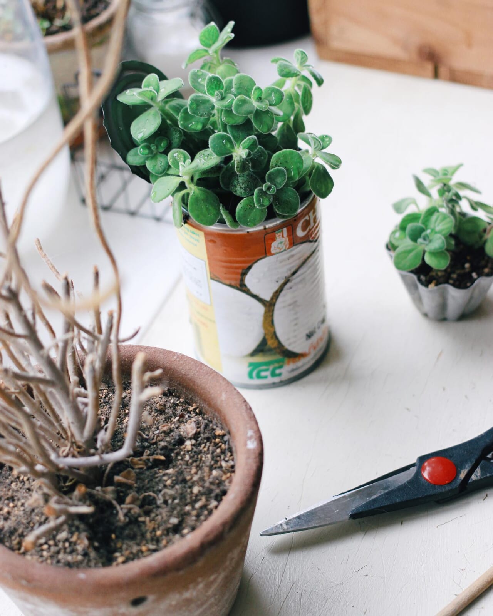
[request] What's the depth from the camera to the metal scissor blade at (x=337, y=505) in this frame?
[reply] It's roughly 24.6 in from the lens.
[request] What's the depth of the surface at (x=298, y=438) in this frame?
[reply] It's roughly 27.1 in from the lens.
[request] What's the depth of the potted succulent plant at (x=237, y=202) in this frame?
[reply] It's roughly 24.6 in from the lens.
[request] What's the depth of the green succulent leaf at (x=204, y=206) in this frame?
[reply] It's roughly 23.4 in from the lens.
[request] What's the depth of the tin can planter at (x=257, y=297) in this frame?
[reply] It's roughly 25.6 in from the lens.
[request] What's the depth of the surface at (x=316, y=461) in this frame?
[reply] It's roughly 26.5 in from the lens.
